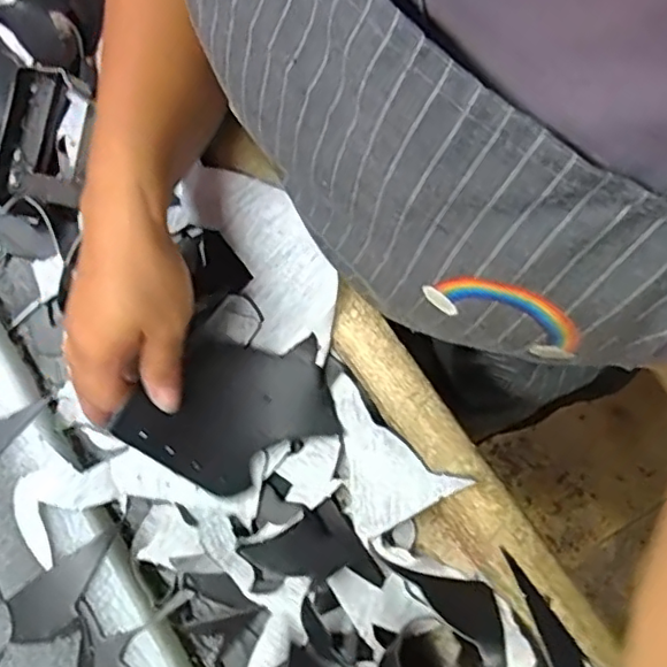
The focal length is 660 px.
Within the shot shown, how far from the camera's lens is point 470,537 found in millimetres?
405

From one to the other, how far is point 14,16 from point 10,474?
0.331m

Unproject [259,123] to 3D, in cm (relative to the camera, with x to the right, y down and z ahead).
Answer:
(-3.3, -9.2, 29.0)

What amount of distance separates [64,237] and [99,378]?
16.0 cm

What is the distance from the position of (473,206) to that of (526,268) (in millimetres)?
29

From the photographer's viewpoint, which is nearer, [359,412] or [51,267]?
[359,412]

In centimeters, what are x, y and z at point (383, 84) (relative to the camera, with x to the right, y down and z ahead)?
(1.6, -8.0, 21.3)

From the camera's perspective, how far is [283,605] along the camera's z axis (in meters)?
0.439

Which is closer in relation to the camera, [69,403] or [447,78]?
[447,78]

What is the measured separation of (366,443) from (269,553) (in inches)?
3.67

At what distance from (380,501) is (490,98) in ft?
0.946

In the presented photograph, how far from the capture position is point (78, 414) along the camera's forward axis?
47.7 cm

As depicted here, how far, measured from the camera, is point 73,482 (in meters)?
0.436

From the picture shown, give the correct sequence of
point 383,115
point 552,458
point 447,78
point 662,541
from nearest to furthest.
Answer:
point 447,78
point 383,115
point 662,541
point 552,458

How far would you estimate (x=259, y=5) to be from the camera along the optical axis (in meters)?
0.244

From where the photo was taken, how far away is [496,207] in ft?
0.723

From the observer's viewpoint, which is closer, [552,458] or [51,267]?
[51,267]

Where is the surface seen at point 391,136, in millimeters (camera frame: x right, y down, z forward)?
(20, -66, 223)

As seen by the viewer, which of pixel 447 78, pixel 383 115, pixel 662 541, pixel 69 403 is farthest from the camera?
pixel 69 403

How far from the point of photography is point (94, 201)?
14.46 inches

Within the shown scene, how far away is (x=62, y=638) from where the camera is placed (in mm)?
418

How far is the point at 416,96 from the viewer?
20.8cm

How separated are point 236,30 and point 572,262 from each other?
0.156 meters
